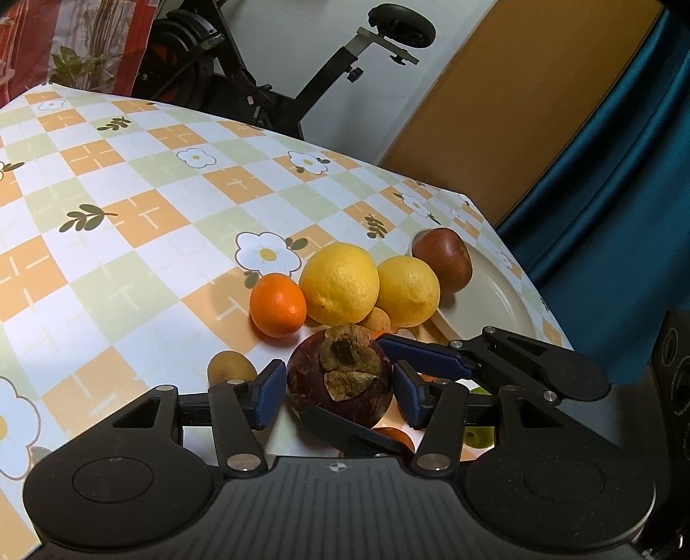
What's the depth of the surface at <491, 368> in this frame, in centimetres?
Looks like 15.3 centimetres.
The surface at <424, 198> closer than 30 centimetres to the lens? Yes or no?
no
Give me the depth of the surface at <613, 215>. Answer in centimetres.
45.3 centimetres, roughly.
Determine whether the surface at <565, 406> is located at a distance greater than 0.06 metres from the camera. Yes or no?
yes
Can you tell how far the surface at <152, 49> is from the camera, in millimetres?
Its depth is about 749 millimetres.
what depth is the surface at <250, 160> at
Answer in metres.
The surface at <250, 160> sits about 0.342 metres away.
